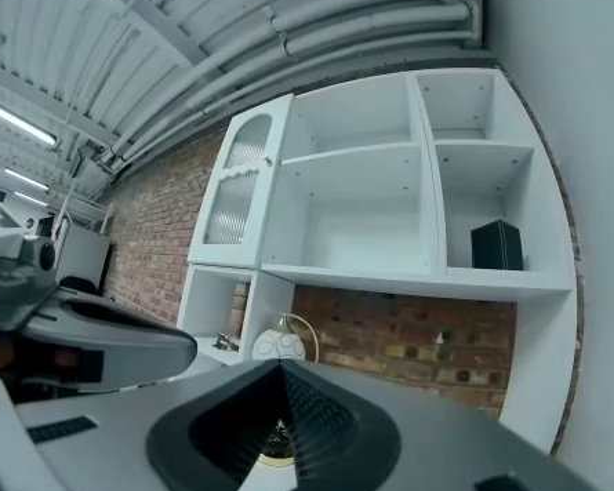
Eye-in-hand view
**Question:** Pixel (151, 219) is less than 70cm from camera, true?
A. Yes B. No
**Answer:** B

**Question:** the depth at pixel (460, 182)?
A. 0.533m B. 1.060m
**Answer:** A

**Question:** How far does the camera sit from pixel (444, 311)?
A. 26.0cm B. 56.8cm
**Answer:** B

